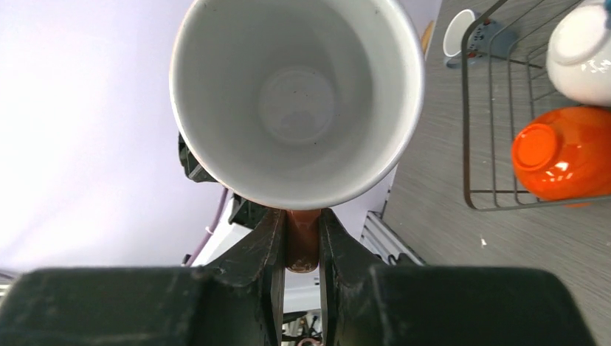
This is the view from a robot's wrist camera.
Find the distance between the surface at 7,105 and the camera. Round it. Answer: 65 cm.
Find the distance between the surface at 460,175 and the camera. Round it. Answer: 55 cm.
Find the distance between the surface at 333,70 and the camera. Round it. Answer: 13 cm.
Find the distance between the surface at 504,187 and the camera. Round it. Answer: 46 cm.
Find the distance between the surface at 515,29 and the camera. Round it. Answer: 48 cm.
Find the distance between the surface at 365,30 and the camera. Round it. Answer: 11 cm.
